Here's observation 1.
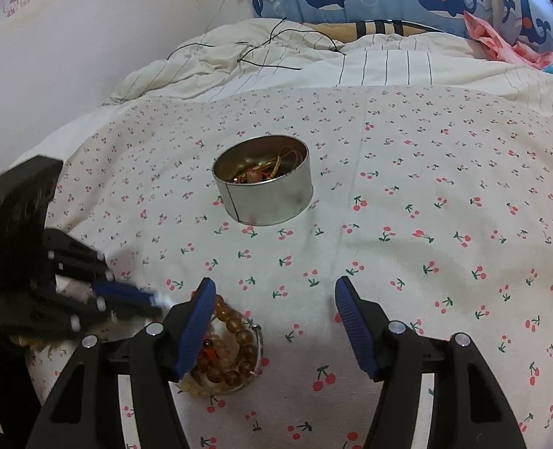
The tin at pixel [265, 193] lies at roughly 20.0 cm from the camera.
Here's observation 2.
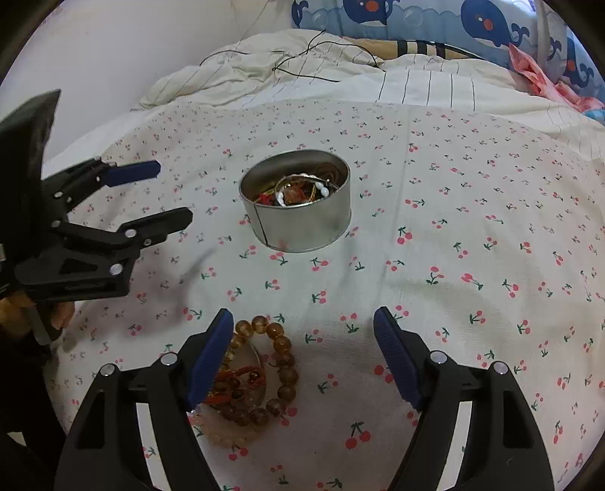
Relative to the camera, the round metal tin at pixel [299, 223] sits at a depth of 17.3 cm.
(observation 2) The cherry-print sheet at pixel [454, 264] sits 14.5 cm from the camera.
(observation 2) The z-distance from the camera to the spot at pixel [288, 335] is 15.1 cm.
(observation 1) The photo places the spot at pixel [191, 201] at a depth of 27.2 cm.
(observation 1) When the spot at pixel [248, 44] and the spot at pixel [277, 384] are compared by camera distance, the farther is the spot at pixel [248, 44].
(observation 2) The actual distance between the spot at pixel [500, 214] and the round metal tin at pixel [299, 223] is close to 18.8 cm.
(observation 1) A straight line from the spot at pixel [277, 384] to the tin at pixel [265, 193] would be 14.8 cm long.
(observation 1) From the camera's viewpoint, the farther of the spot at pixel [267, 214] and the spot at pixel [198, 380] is the spot at pixel [267, 214].
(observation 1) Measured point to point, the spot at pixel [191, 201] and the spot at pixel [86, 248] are 13.8 cm apart.
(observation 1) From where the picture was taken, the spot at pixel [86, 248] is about 16.9 cm away.
